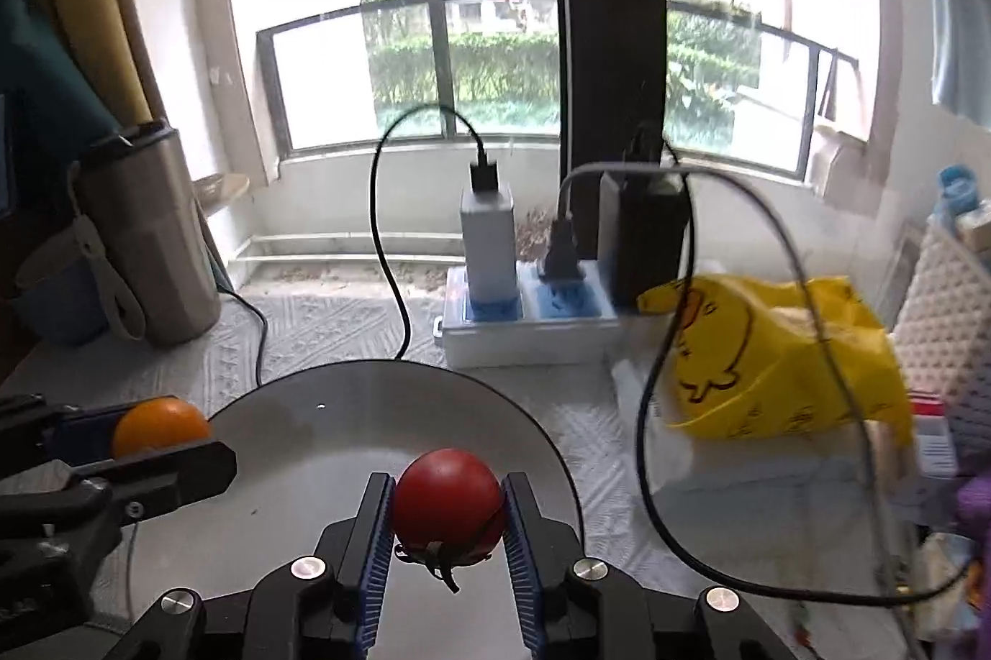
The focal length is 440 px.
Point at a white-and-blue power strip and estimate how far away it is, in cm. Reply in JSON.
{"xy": [529, 323], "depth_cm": 22.7}
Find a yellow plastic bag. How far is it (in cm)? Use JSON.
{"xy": [777, 359], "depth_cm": 13.1}
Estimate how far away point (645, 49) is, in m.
0.21
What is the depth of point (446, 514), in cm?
10.3
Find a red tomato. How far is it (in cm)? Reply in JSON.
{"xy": [450, 507], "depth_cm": 10.4}
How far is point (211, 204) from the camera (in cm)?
85.5
